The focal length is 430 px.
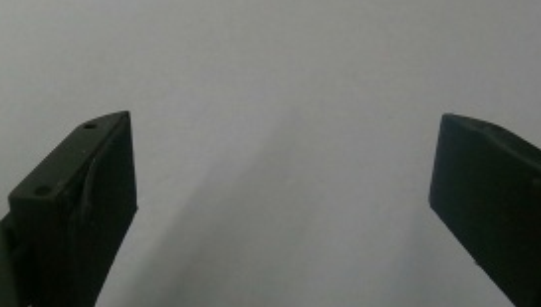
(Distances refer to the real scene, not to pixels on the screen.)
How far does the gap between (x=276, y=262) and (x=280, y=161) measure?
0.035 m

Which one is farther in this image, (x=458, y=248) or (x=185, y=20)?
(x=185, y=20)

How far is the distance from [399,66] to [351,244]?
8.1 centimetres

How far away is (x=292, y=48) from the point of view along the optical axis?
0.177m

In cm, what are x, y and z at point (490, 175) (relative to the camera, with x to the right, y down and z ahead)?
(4.3, 0.4, 8.7)

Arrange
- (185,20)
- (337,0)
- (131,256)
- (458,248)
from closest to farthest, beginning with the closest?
(131,256) → (458,248) → (185,20) → (337,0)

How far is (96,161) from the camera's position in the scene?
77 millimetres

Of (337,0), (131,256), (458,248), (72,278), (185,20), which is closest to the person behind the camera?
(72,278)

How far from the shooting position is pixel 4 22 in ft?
0.519

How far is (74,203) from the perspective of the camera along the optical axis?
0.068 m

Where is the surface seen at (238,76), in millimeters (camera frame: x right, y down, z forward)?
(-13, -30, 166)

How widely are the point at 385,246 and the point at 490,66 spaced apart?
10.0cm

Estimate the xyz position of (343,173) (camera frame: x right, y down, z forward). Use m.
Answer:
(0.026, 0.007, 0.156)

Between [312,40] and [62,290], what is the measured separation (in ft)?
0.464

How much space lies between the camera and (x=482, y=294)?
0.146 metres

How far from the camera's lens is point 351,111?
0.168 metres

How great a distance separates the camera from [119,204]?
88 mm

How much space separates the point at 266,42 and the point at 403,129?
6.4cm

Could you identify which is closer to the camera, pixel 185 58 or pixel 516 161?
pixel 516 161

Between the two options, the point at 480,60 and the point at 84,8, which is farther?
the point at 480,60

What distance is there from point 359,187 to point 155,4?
0.362ft

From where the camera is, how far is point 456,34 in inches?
7.75

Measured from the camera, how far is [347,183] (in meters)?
0.155
